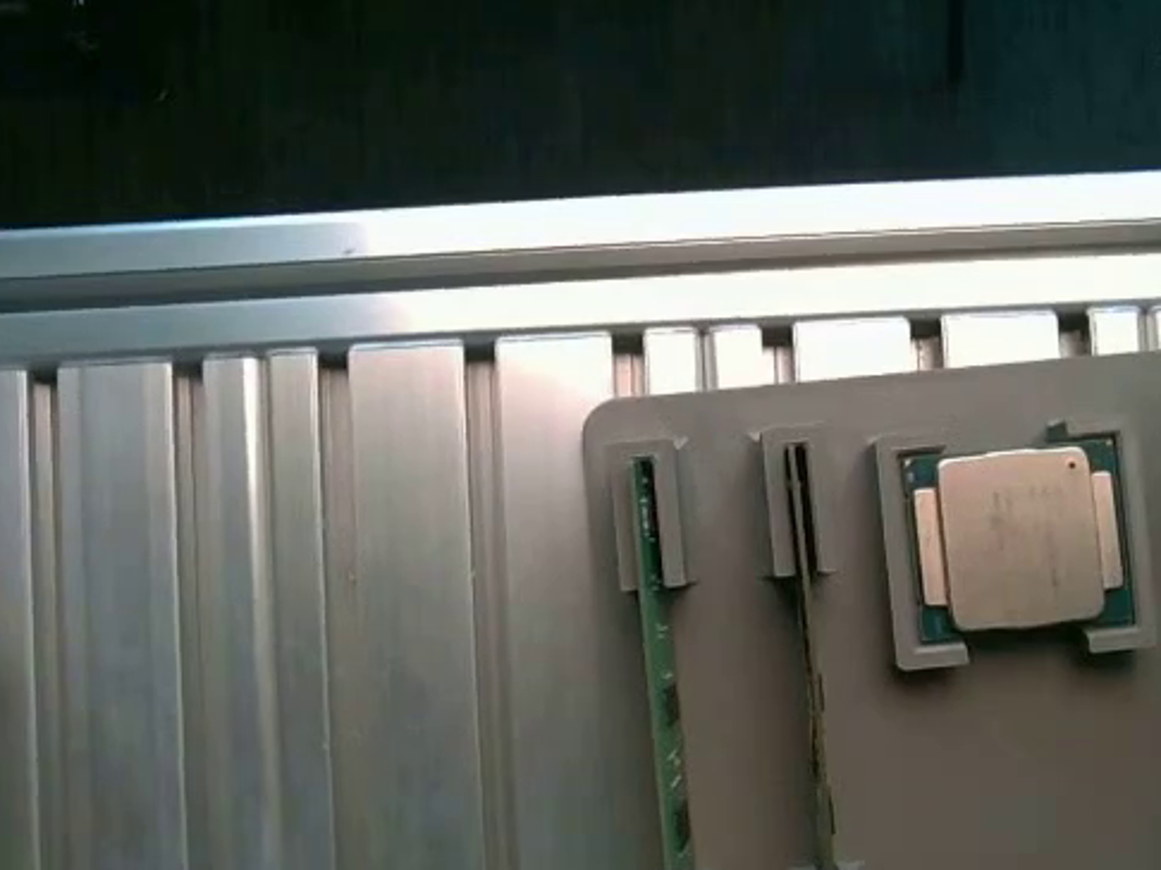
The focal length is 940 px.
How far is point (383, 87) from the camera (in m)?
1.13
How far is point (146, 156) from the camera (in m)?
1.11
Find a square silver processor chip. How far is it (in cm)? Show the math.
Position in the image: (1016, 510)
Edges: (1012, 453), (1030, 627)
Apparent span = √((1030 − 1012)² + (627 − 453)²) = 175 px
Actual span ≈ 4.2 cm
Depth = focal length × actual span ÷ apparent span = 940 × 4.2 ÷ 175 = 22.6 cm
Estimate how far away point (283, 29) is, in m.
1.13
